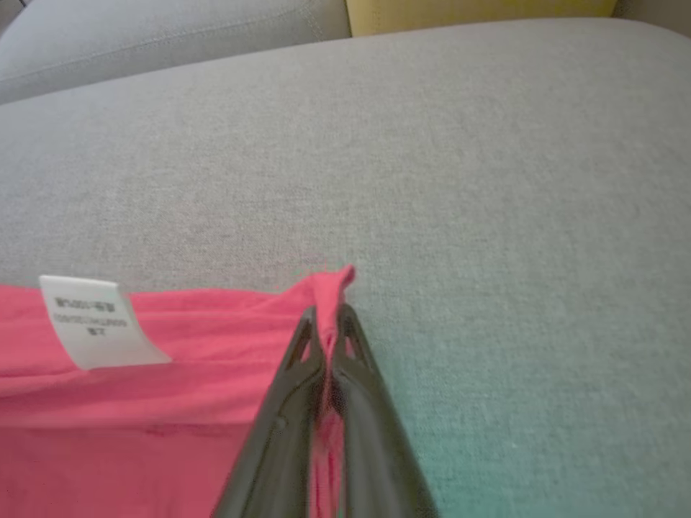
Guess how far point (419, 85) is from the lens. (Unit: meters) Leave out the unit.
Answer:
0.261
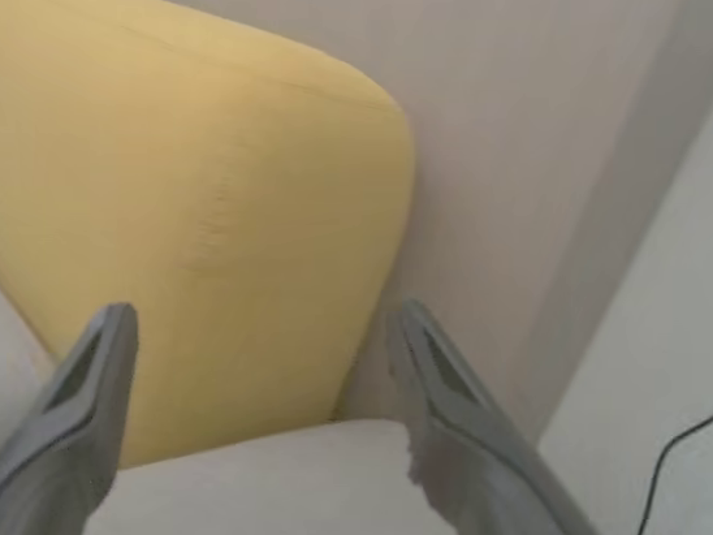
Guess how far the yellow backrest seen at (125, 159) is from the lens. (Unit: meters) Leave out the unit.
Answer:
0.565
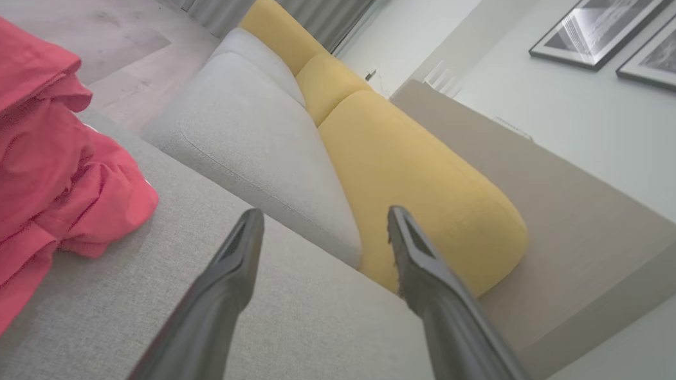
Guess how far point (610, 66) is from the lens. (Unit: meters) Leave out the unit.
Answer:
1.310
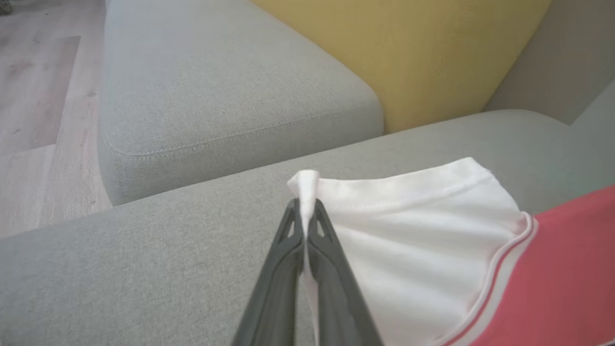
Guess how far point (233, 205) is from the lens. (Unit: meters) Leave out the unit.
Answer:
0.254
